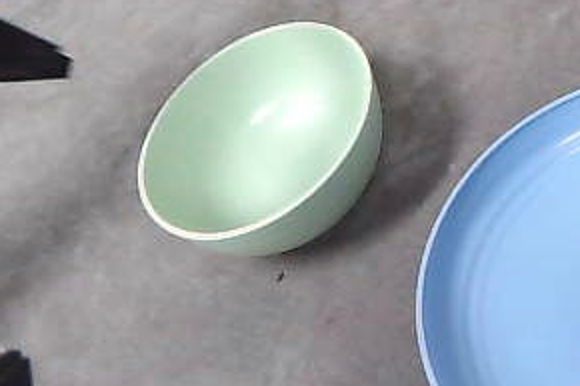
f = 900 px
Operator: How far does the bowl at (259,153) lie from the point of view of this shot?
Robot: 517 mm.
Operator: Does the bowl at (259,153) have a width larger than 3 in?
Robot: Yep.
